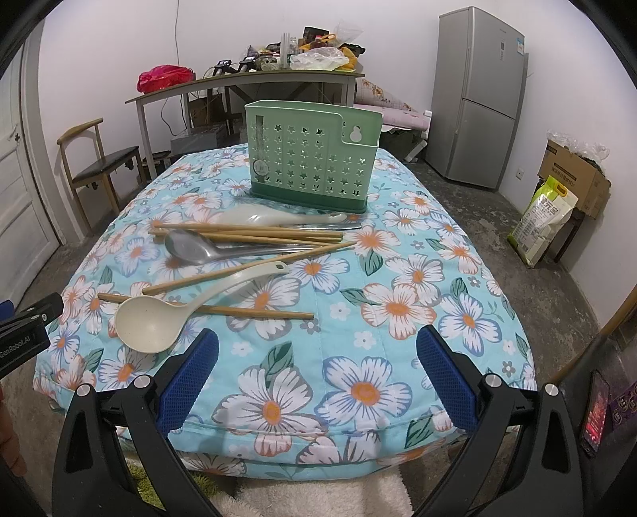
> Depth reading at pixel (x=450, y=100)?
145.4 cm
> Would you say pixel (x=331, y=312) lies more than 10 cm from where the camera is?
yes
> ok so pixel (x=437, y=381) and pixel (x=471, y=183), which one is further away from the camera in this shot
pixel (x=471, y=183)
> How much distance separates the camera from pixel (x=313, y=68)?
84.4 cm
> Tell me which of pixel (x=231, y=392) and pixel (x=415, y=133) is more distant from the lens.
pixel (x=415, y=133)
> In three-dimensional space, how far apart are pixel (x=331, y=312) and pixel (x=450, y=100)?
215.8 cm
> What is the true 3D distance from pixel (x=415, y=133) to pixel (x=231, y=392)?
225.8 cm
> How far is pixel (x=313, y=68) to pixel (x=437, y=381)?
119.6 cm
